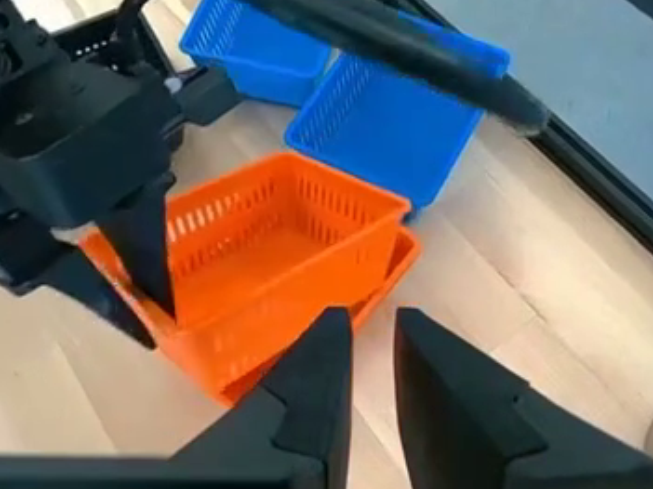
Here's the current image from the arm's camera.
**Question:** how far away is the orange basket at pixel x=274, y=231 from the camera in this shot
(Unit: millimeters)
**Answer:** Its depth is about 406 mm.

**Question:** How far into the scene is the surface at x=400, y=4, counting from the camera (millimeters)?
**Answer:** 533 mm from the camera.

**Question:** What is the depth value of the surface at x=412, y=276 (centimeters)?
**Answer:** Roughly 43.0 cm from the viewpoint.

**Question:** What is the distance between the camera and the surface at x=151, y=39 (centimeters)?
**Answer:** I'd estimate 46.7 cm.

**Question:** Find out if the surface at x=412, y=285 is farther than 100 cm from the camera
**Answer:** No

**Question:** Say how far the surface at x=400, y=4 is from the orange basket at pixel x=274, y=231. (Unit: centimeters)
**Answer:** Looks like 26.0 cm.

